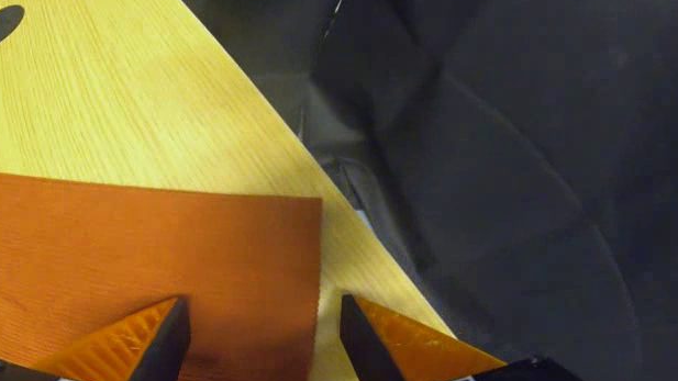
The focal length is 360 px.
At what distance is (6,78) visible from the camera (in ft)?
0.433

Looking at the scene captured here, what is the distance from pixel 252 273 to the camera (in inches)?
5.52

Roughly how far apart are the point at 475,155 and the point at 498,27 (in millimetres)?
226

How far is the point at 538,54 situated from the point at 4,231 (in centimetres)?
48.9

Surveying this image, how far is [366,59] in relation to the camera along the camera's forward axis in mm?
590

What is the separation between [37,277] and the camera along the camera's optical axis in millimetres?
112

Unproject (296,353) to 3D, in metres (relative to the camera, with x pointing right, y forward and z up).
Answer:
(-0.014, 0.132, -0.077)

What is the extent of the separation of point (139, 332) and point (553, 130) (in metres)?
0.452

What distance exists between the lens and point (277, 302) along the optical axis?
5.45 inches

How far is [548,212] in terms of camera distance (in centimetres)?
45.2

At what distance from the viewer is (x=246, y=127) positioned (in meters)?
0.157

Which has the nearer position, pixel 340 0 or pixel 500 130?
pixel 500 130

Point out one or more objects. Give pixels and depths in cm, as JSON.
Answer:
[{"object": "rust-orange ribbed-knit sleeve", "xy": [90, 270], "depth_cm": 12.2}, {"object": "pale wooden table", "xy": [90, 73], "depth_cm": 14.7}]

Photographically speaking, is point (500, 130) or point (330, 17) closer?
point (500, 130)

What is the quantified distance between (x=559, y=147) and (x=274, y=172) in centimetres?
38.5

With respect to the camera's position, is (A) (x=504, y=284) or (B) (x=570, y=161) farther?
(A) (x=504, y=284)

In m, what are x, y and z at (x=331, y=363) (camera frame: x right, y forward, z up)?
(0.001, 0.135, -0.084)

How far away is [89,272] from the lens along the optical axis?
12.1 centimetres
